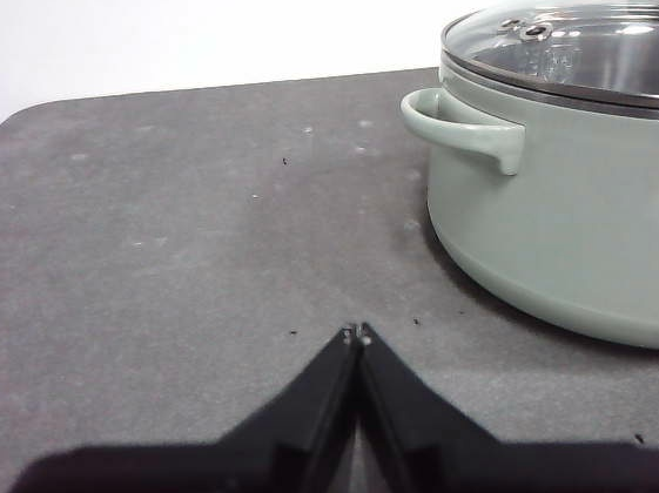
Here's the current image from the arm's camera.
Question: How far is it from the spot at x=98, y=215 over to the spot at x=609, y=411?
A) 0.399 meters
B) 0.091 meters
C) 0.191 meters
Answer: A) 0.399 meters

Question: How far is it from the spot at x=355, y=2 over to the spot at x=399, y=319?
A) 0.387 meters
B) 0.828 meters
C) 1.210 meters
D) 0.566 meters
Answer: D) 0.566 meters

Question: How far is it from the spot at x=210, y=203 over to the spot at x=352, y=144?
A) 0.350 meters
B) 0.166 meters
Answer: B) 0.166 meters

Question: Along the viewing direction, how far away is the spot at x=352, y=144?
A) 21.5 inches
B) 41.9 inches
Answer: A) 21.5 inches

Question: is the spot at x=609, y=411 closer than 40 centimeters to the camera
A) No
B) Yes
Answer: B) Yes

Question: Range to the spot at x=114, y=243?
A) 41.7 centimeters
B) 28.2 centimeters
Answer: A) 41.7 centimeters

